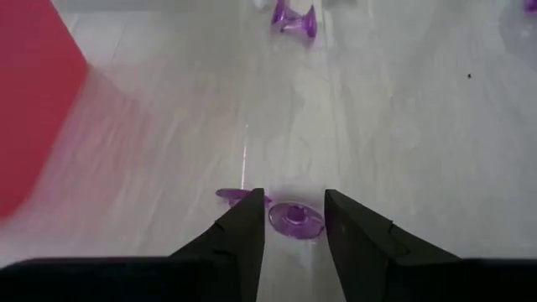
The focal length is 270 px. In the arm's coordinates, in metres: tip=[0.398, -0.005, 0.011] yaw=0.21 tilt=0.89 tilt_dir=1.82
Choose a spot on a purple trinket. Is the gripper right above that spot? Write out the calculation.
Purple trinket: pixel (295, 220)
Where the gripper would land: (295, 210)
Gap right in the picture: about -0.001 m
Gap up in the picture: about -0.004 m
Picture right, in the arm's axes = (cos(yaw), sin(yaw)) = (cos(0.21), sin(0.21)) = (0.978, 0.208)
Picture up, in the arm's axes = (-sin(yaw), cos(yaw)) = (-0.208, 0.978)
Move = gap right * picture right + gap up * picture up = -0.001 * (0.978, 0.208) + (-0.004) * (-0.208, 0.978) = (0.000, -0.004) m
New position = tip + move = (0.398, -0.005) + (0.000, -0.004) = (0.398, -0.009) m
Distance to move = sqrt(0.000^2 + (-0.004)^2) = 0.004 m
Lined up (within 0.02 m)? 0.004 < 0.02, so yes
